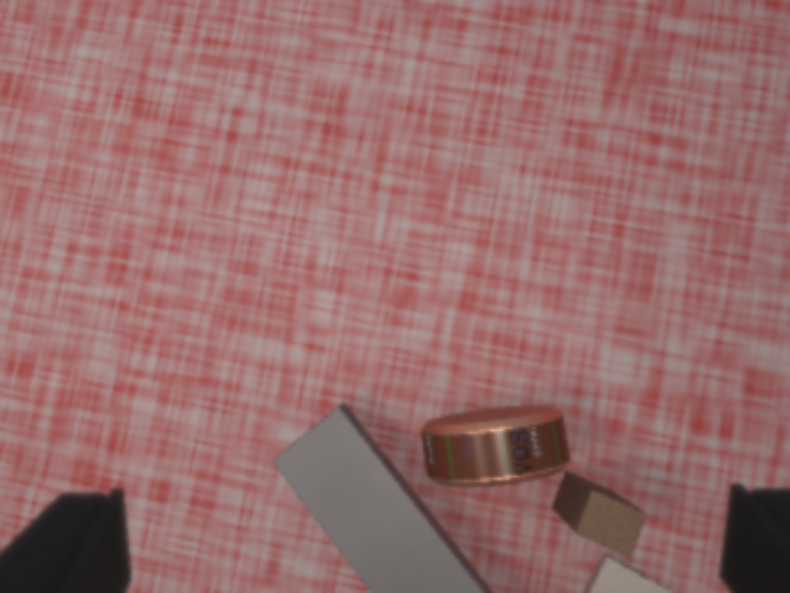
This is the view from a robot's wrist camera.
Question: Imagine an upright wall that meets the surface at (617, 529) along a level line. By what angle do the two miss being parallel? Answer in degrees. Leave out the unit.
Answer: 90

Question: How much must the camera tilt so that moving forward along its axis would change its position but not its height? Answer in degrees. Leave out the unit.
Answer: 86

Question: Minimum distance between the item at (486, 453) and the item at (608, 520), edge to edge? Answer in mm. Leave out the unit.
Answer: 13

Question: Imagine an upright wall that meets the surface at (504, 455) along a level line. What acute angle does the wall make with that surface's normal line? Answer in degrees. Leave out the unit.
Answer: 1

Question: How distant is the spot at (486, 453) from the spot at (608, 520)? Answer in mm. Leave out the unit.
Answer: 78

